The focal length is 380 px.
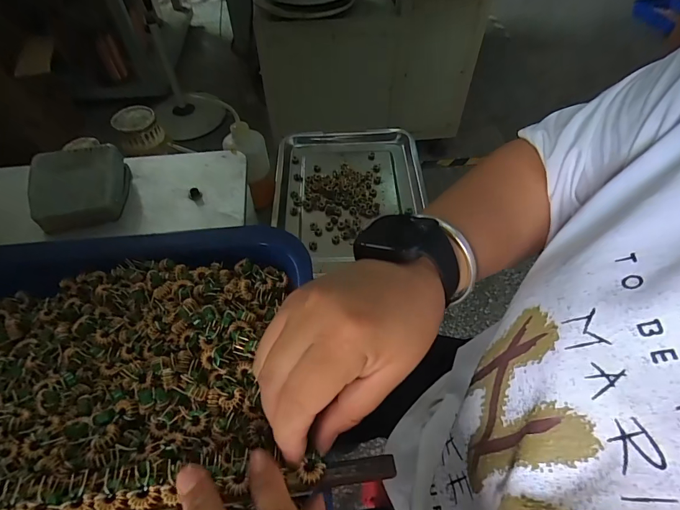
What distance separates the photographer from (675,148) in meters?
0.181

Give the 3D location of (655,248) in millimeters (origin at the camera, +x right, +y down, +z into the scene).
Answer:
(134, -3, 163)

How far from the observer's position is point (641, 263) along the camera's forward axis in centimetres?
16.4

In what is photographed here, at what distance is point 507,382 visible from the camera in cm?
19.7

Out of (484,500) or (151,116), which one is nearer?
(484,500)

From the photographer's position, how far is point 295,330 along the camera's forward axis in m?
0.184

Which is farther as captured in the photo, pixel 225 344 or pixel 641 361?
pixel 225 344

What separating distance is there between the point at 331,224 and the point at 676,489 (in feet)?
1.995

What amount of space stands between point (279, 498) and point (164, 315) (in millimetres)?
154

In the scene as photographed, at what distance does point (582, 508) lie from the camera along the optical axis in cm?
14.6

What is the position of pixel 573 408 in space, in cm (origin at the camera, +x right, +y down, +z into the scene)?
(9.8, 6.5, 16.1)

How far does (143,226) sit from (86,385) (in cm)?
16.5

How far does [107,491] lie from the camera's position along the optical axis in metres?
0.185

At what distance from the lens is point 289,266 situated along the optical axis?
0.986 ft

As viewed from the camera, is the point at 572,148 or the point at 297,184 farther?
the point at 297,184

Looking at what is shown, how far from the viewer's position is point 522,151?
0.302m

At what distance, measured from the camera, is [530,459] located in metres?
0.169

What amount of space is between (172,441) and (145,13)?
199.9cm

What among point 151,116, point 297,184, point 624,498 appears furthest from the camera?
point 297,184

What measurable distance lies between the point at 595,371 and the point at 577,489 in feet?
0.154

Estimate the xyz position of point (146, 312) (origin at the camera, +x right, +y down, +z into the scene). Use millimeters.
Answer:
(-141, 42, 277)

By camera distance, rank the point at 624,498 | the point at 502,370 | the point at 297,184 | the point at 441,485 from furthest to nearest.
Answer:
1. the point at 297,184
2. the point at 441,485
3. the point at 502,370
4. the point at 624,498

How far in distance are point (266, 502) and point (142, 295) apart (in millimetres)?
185
